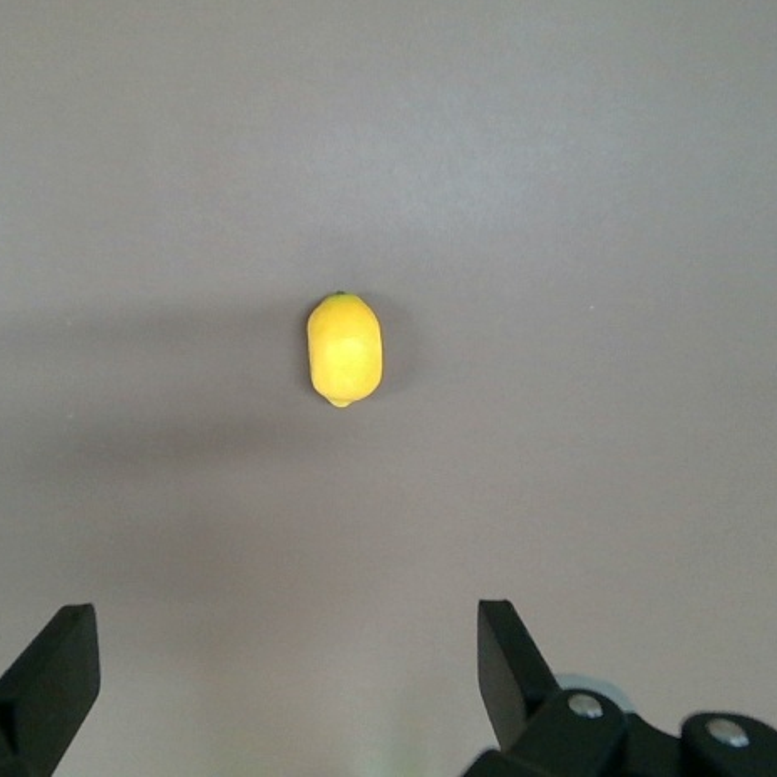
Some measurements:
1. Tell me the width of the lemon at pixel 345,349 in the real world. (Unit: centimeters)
5.7
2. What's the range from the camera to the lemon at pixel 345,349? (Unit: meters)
0.494
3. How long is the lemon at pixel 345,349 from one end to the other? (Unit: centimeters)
8.8
